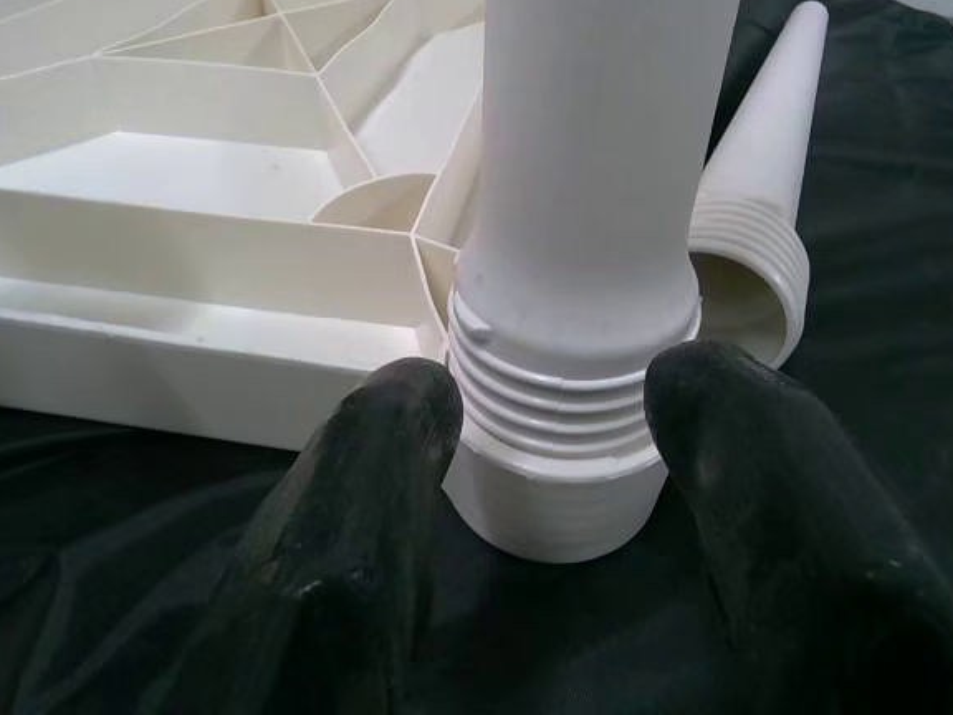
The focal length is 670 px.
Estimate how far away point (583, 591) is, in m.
0.135
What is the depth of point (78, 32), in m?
0.329
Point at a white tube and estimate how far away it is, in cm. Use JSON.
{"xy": [611, 12], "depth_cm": 8.2}
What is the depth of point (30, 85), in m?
0.268
